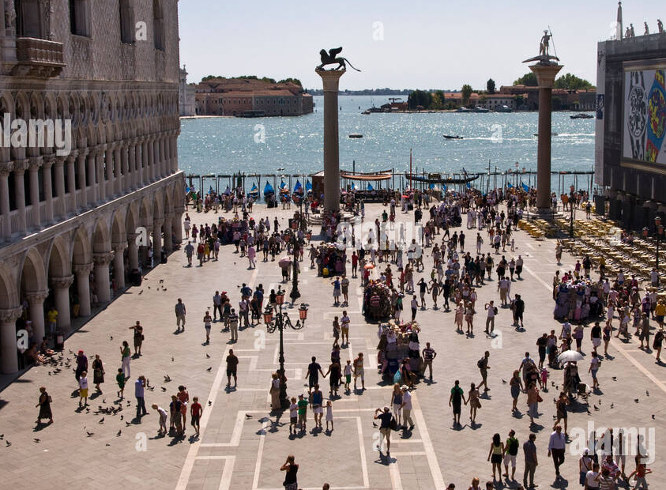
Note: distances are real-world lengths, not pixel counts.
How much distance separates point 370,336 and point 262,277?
11.3m

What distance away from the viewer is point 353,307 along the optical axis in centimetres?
3536

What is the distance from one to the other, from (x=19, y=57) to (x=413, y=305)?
1473 cm

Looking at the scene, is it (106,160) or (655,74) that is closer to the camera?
(106,160)

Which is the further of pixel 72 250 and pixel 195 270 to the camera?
pixel 195 270

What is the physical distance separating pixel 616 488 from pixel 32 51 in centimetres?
1930

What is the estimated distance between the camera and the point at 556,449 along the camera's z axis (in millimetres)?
18595

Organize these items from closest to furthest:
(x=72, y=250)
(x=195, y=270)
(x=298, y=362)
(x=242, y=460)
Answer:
(x=242, y=460), (x=298, y=362), (x=72, y=250), (x=195, y=270)

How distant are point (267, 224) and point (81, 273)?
21.5 metres

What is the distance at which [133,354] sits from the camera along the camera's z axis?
2860 cm

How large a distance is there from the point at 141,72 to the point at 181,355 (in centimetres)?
1923

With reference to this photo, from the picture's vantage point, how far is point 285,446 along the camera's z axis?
69.1 ft

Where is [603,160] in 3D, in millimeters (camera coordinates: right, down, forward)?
(17067, -5318, 59399)

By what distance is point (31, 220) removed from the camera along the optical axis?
2900 centimetres

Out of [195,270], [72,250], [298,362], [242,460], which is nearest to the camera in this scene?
[242,460]

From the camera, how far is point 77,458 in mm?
20488

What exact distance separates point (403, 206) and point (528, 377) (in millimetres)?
44050

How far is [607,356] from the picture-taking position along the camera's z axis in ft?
91.0

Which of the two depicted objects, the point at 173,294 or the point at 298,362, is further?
the point at 173,294

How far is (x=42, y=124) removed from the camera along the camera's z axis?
1168 inches

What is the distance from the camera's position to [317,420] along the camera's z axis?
22256 mm

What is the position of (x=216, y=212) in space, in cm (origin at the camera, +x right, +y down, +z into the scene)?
(-784, -215, 6481)

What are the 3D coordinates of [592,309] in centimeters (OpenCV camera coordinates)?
(895, 222, 3227)
